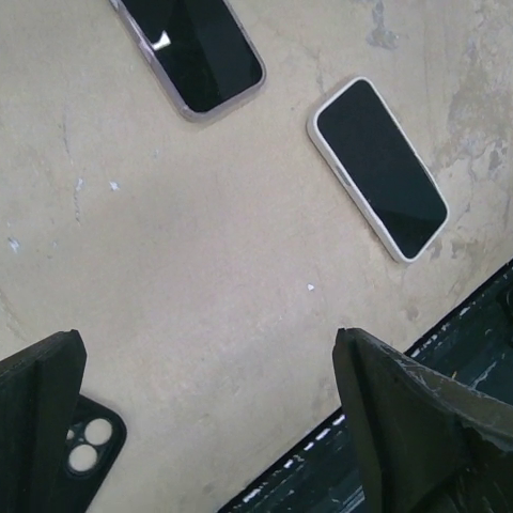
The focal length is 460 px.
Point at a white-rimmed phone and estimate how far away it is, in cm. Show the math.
Position in the image: (358, 136)
Endpoints: (331, 95), (429, 243)
Size in the image = sqrt((429 - 331)^2 + (243 - 95)^2) = 178 px
True size: about 15.0 cm
Distance = focal length * true size / size in the image = 460 * 15.0 / 178 = 38.8 cm
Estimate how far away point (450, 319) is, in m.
0.419
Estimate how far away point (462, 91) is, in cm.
43.5
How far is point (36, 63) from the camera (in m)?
0.280
